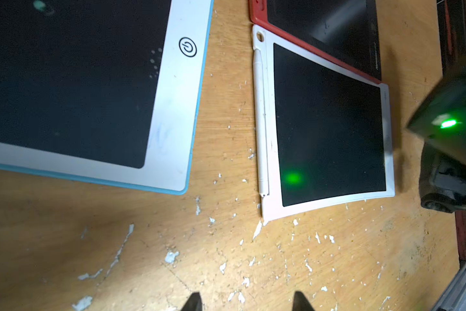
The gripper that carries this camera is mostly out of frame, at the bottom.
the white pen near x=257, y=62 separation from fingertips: 17.3 cm
